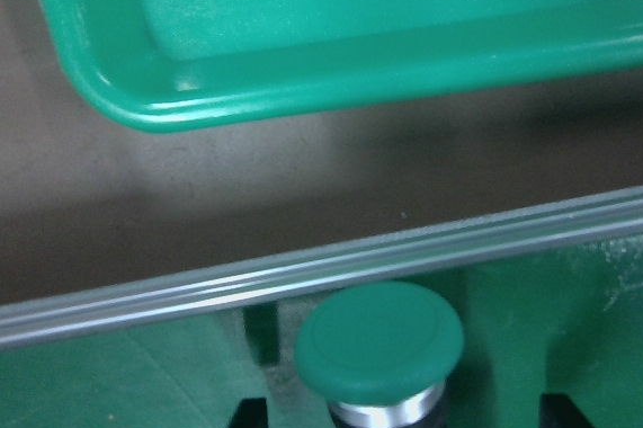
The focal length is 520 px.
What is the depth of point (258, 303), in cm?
14.6
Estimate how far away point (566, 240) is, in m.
0.141
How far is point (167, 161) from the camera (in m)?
0.200
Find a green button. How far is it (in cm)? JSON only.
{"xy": [381, 341], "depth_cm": 13.2}
